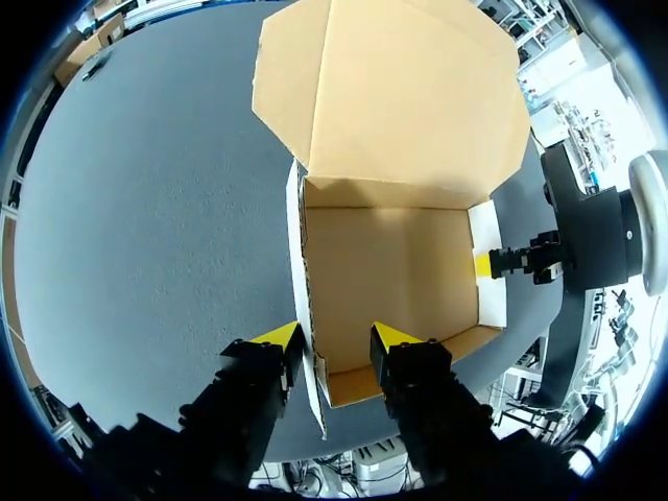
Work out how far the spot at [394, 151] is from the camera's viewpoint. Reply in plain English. The camera is separated from the spot at [394, 151] by 132 millimeters.
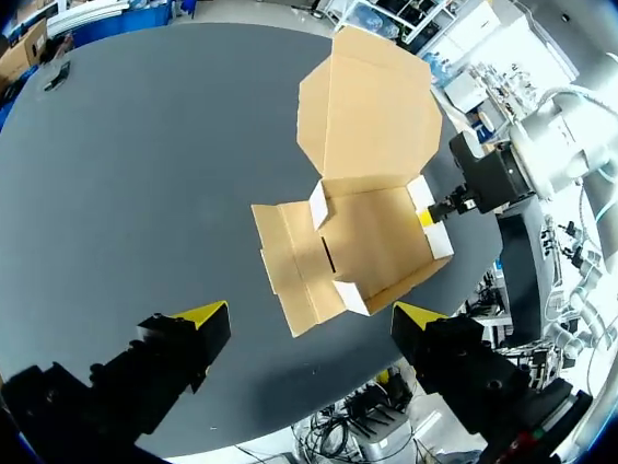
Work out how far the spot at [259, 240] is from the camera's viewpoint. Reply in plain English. The camera is separated from the spot at [259, 240] by 239 millimeters.
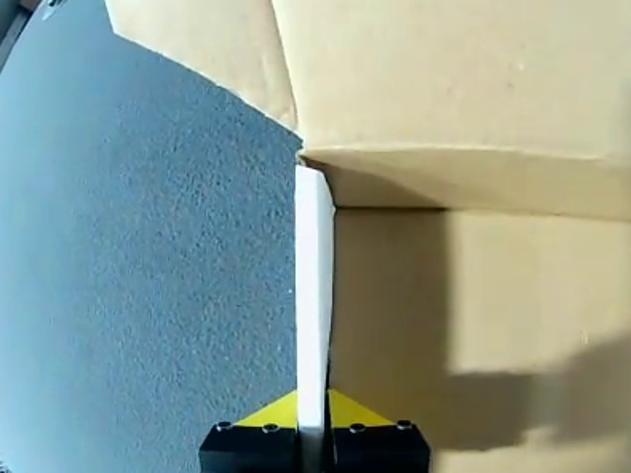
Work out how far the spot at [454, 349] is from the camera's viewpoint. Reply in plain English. The camera is separated from the spot at [454, 349] by 97 millimeters.
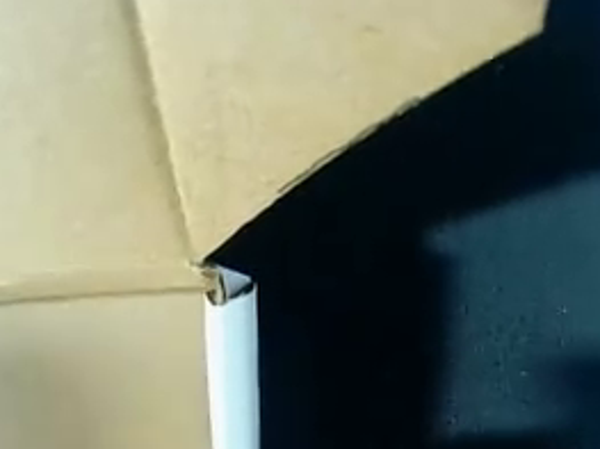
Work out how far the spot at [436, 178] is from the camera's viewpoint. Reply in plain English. The camera is separated from the spot at [436, 178] by 111 millimeters.
